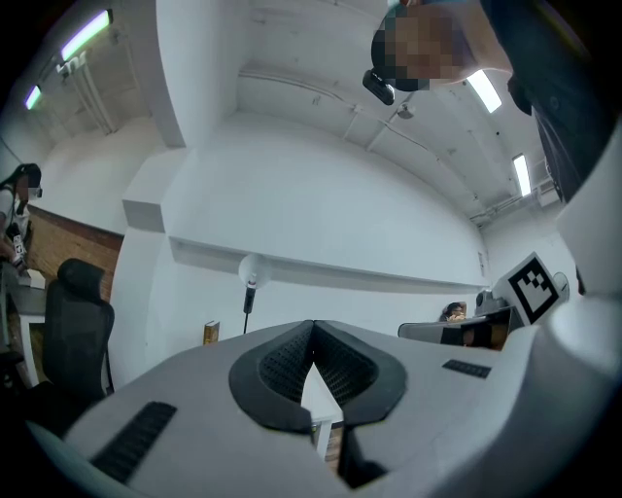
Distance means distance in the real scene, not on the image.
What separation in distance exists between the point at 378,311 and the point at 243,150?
1.95m

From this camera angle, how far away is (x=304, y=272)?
3.797 ft

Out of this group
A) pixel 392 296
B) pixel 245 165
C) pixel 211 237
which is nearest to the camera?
pixel 211 237

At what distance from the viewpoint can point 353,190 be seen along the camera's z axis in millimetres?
1353

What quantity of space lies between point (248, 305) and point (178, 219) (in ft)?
2.65

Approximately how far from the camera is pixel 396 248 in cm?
131.9

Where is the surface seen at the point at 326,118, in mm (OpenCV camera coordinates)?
(166, -1503, 1350)

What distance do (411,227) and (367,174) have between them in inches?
30.98

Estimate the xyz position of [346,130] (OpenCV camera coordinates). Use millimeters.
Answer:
(419, -1422, 1459)

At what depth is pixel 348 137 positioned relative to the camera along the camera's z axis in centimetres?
155.4

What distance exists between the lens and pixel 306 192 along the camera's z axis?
3.869 feet

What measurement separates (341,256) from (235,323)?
922mm

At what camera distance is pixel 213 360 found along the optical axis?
0.165ft

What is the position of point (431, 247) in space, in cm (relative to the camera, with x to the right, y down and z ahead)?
(147.4, -1.8, 152.0)

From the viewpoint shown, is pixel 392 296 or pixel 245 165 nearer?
pixel 245 165

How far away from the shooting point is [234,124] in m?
1.18

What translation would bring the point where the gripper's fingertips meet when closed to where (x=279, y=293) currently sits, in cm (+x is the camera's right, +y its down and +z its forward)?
(-24.9, 27.8, 94.7)

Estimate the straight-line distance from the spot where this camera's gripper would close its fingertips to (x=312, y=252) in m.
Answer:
0.94

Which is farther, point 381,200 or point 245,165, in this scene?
point 381,200

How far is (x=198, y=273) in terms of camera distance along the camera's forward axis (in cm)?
91.1

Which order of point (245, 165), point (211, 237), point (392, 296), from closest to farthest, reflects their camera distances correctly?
point (211, 237) < point (245, 165) < point (392, 296)

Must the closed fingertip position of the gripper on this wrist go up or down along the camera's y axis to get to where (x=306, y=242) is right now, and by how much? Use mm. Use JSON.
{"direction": "up", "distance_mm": 99}

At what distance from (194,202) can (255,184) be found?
18.79 inches

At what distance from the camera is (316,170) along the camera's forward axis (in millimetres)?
1285

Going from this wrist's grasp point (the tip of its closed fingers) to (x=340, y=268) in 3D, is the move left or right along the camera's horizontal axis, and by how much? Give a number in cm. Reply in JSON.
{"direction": "right", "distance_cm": 22.8}

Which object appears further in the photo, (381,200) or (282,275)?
(381,200)

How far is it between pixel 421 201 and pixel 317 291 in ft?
6.26
